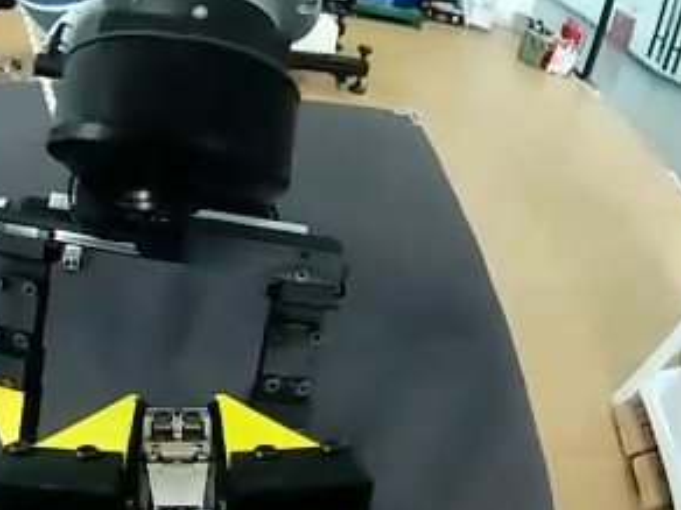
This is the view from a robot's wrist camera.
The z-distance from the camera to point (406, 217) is 1.7 feet.
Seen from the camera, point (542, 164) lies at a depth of 7.6 feet.
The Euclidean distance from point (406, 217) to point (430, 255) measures 0.2 feet.
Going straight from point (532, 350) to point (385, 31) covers 8.5 feet.
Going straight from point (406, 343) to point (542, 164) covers 7.3 feet.
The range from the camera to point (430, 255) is 1.6 feet.
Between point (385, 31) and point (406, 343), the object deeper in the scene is point (385, 31).
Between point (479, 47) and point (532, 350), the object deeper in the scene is point (479, 47).
